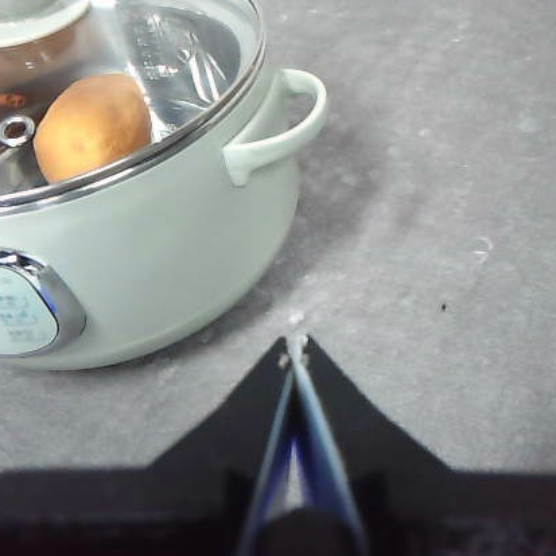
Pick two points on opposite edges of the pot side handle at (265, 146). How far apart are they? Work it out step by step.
Real span ≈ 7.1 cm
Endpoints: (237, 187), (315, 77)
Span in pixels = √((315 − 237)² + (187 − 77)²) = 135 px
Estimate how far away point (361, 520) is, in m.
0.070
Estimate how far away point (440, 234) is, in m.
0.393
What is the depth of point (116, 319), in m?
0.301
